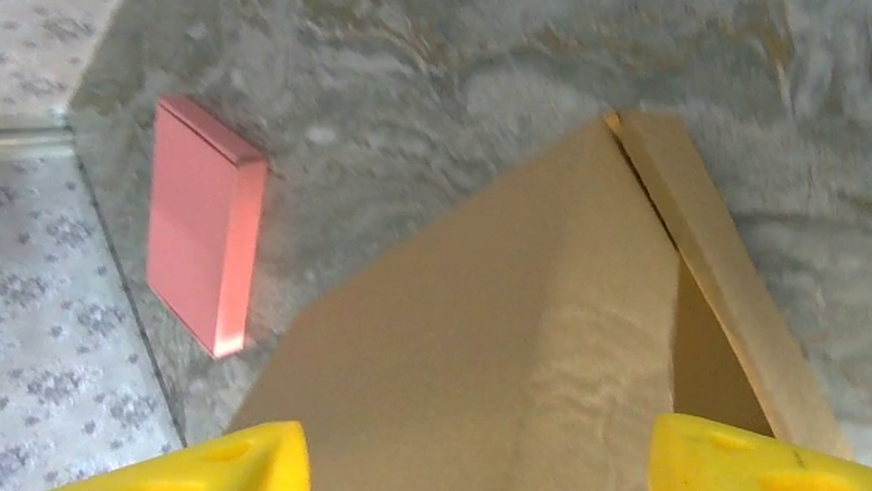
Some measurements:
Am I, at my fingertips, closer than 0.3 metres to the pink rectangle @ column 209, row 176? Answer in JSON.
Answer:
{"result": false}
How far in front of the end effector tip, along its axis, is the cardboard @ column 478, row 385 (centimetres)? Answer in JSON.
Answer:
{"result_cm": 7.3}
